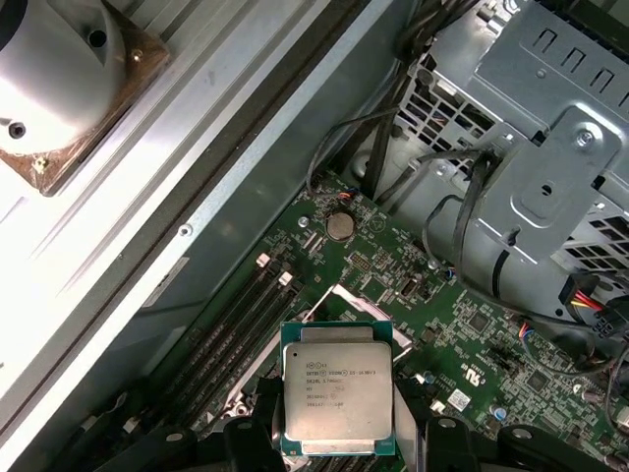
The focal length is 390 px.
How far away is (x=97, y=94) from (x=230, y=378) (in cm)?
23.8

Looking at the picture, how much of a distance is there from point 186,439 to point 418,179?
0.257 metres

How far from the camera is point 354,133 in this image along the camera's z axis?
30.9 cm

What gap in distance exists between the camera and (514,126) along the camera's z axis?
213 mm

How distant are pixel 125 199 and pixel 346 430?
0.255m

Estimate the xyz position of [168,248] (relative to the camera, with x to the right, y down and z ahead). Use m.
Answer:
(-0.054, 0.003, 0.143)

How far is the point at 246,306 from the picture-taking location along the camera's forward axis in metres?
0.287

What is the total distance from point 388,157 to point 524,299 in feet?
0.493

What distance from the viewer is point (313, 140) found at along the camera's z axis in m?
0.237

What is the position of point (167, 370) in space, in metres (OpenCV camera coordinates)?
(-0.109, 0.095, 0.285)

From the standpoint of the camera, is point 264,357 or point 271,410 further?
point 264,357

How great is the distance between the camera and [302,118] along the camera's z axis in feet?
0.620

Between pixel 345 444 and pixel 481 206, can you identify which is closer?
pixel 345 444

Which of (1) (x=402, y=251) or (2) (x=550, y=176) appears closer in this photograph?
(2) (x=550, y=176)

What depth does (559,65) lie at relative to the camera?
213 millimetres

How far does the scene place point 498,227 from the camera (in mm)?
206

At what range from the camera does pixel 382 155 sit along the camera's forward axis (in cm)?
30.3
